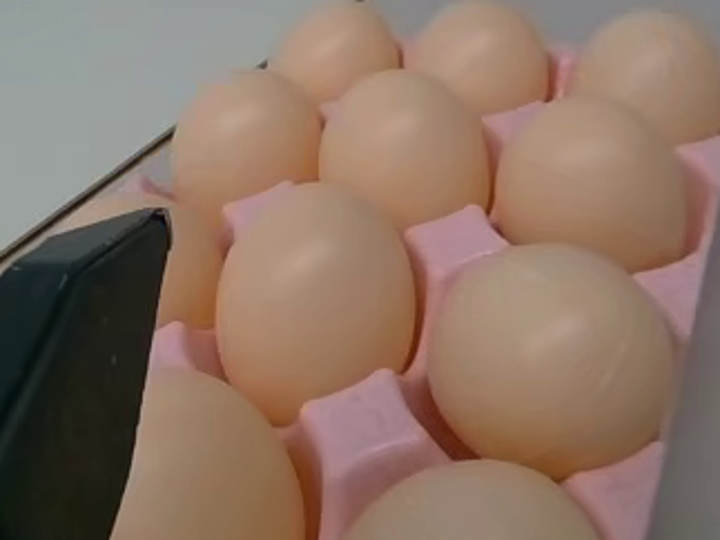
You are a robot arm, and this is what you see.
Input: Which is closest to the camera between the surface at 110,326 and the surface at 611,291?
Output: the surface at 110,326
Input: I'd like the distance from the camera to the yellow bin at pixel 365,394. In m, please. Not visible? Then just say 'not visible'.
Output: not visible
Input: How far is the surface at 328,123 located from the surface at 259,103? In m, please.
Output: about 0.021 meters
